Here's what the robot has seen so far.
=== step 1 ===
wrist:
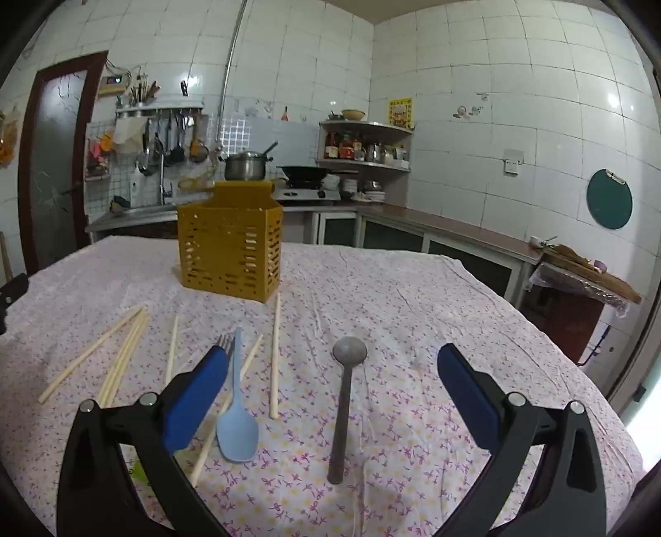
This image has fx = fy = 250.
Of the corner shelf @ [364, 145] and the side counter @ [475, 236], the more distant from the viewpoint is the corner shelf.
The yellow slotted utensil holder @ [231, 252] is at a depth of 34 cm.
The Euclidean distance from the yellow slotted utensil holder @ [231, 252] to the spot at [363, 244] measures 137 cm.
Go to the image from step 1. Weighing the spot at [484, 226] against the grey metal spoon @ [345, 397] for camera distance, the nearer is the grey metal spoon @ [345, 397].
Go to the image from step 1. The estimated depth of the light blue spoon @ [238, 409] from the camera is 17 cm.
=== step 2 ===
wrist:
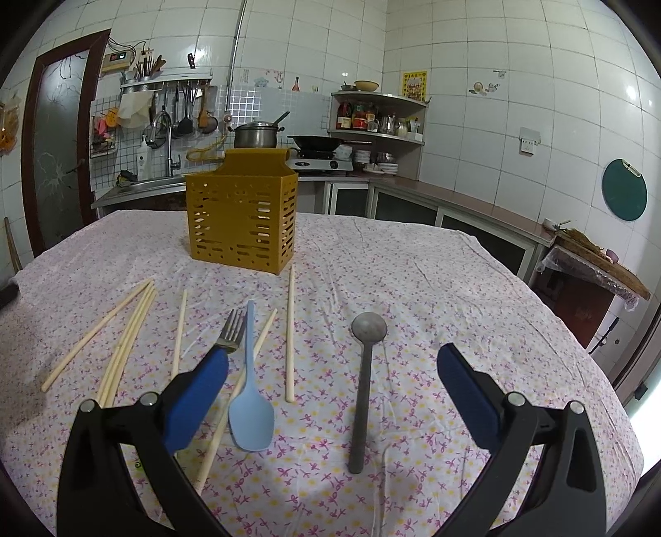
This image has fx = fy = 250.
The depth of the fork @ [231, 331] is 23 cm.
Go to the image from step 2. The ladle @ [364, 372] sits 20 cm from the camera.
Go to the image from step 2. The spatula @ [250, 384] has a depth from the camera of 18 cm.
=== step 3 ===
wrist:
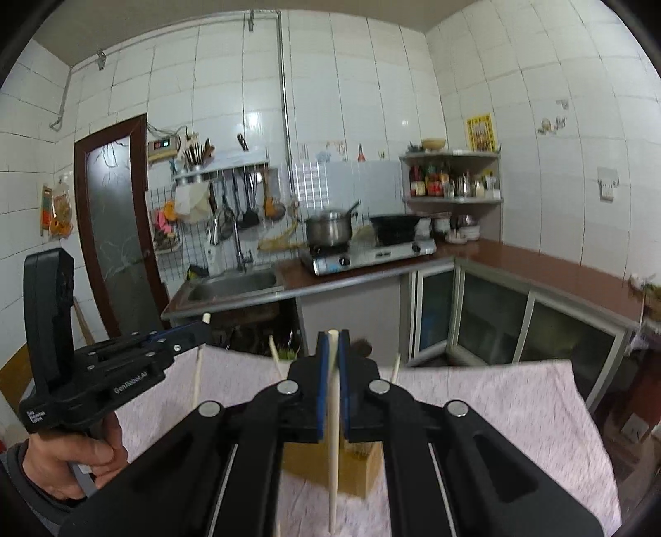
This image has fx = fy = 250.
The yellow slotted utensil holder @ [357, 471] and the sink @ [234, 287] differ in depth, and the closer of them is the yellow slotted utensil holder.
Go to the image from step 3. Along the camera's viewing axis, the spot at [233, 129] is 132 cm out.
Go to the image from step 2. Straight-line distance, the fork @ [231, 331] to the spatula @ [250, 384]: 7 cm.
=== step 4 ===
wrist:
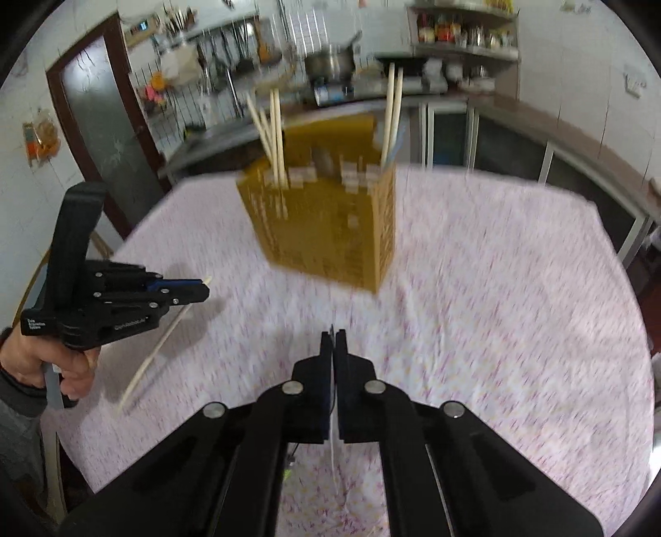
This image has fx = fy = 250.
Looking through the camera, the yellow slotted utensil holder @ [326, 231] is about 24 cm away.
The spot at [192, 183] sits 60 cm from the camera.
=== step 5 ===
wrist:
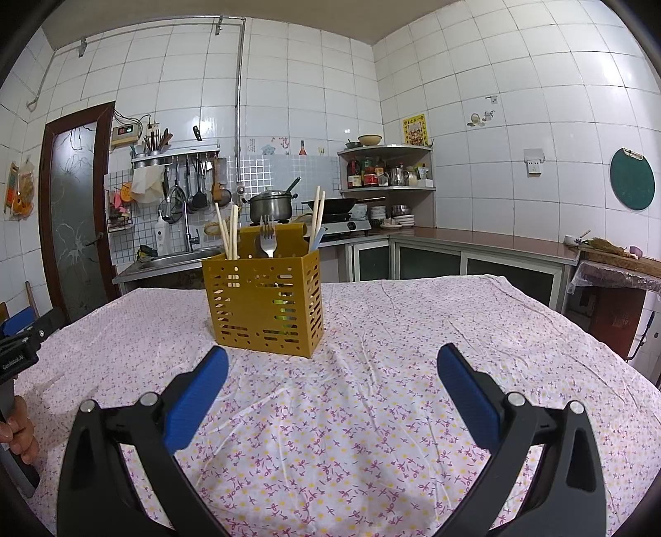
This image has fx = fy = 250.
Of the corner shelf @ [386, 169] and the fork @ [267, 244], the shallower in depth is the fork.
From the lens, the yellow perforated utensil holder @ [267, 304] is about 31 cm away.
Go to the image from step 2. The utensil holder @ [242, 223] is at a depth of 32 cm.
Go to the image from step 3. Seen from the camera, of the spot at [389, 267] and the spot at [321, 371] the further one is the spot at [389, 267].
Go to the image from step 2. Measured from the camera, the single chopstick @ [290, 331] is 24 cm away.
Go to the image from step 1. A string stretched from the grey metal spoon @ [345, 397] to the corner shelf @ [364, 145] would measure 207 cm.
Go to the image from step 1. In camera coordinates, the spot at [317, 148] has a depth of 191 cm.
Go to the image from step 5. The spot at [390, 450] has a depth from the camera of 16 cm.
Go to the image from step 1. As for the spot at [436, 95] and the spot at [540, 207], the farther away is the spot at [436, 95].
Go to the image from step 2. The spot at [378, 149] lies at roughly 196 cm from the camera.
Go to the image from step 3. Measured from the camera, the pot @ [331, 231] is 126 cm away.
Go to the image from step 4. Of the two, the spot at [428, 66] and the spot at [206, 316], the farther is the spot at [428, 66].
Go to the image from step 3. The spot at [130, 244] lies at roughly 128 cm from the camera.
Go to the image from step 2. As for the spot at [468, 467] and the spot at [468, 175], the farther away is the spot at [468, 175].
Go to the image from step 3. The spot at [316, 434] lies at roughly 6 cm from the camera.
